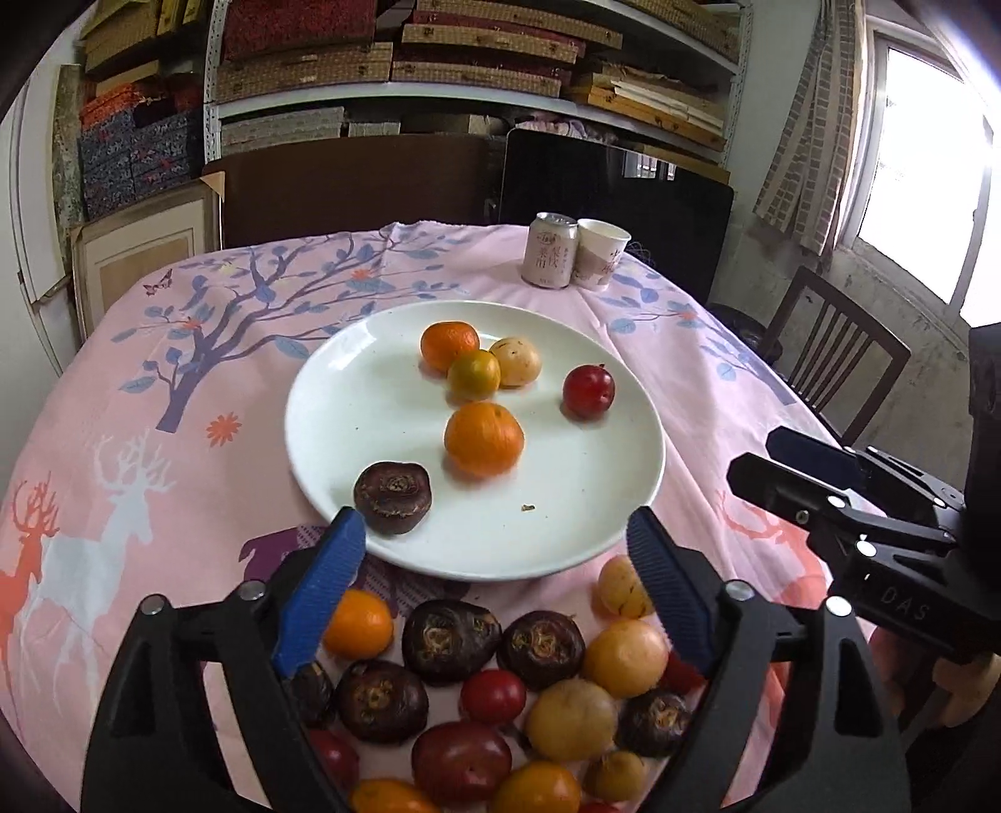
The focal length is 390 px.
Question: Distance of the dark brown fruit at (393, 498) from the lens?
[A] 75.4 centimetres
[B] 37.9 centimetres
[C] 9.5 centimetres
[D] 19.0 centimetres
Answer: D

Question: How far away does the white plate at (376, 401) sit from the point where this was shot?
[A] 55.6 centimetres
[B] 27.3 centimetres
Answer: B

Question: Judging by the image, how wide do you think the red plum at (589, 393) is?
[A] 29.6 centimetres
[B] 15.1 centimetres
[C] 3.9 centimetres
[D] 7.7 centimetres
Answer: C

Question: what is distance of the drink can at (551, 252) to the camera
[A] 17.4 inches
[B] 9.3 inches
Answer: A

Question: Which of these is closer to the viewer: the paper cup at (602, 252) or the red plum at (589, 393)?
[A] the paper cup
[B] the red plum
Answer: B

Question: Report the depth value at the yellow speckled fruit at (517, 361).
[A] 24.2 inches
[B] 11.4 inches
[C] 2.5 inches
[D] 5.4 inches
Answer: B

